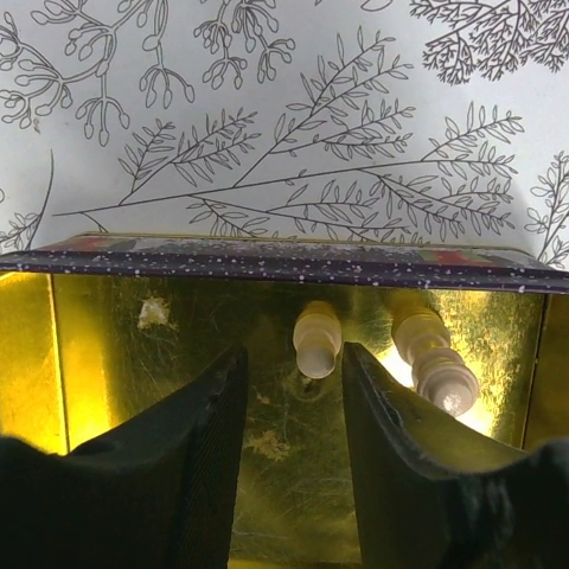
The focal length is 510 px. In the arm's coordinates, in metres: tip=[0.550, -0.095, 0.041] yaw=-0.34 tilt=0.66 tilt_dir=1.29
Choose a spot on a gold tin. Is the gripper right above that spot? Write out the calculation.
Gold tin: pixel (100, 317)
Where the gripper would land: (296, 352)
Gap right in the picture: about -0.071 m
Gap up in the picture: about 0.003 m
Picture right, in the arm's axes = (cos(yaw), sin(yaw)) = (cos(-0.34), sin(-0.34)) = (0.943, -0.333)
Picture up, in the arm's axes = (-sin(yaw), cos(yaw)) = (0.333, 0.943)
Move = gap right * picture right + gap up * picture up = -0.071 * (0.943, -0.333) + 0.003 * (0.333, 0.943) = (-0.066, 0.026) m
New position = tip + move = (0.550, -0.095) + (-0.066, 0.026) = (0.484, -0.069) m
Length of the move = sqrt((-0.066)^2 + 0.026^2) = 0.071 m
Lined up (within 0.02 m)? 0.071 >= 0.02, so no
